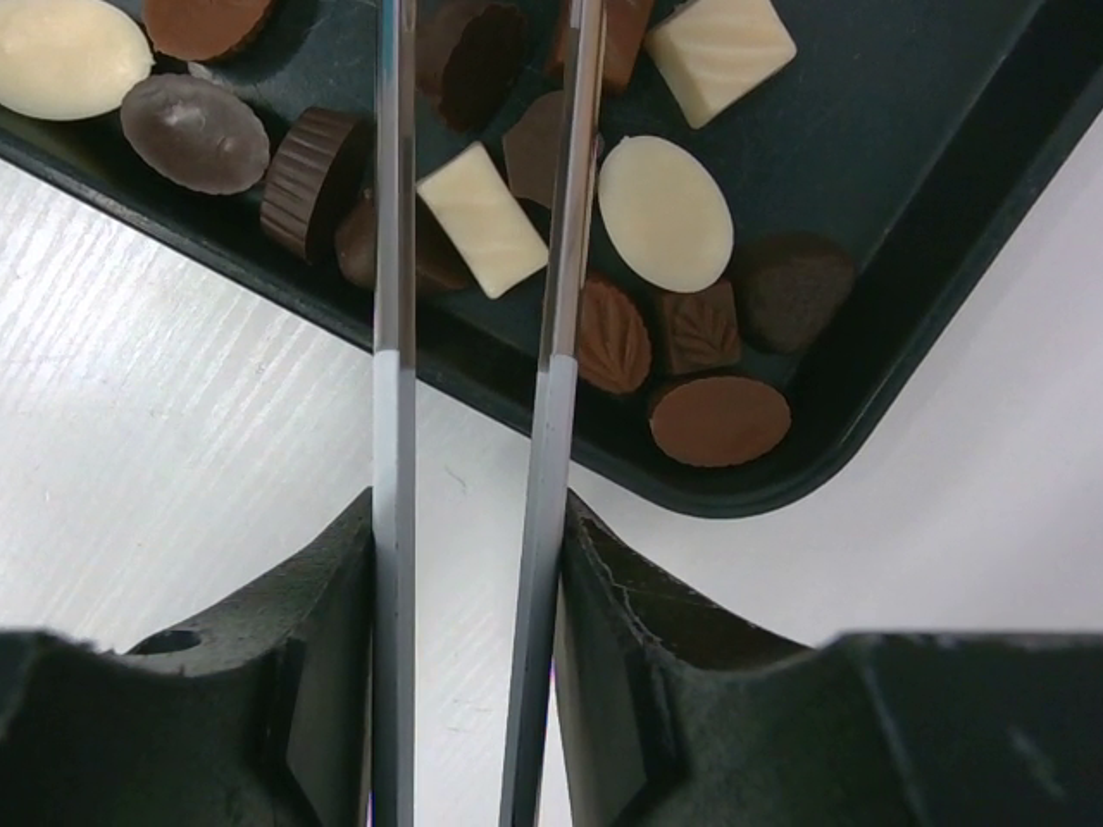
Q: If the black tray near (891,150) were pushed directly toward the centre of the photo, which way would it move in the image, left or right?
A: left
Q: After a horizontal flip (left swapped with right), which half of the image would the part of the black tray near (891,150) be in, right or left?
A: left
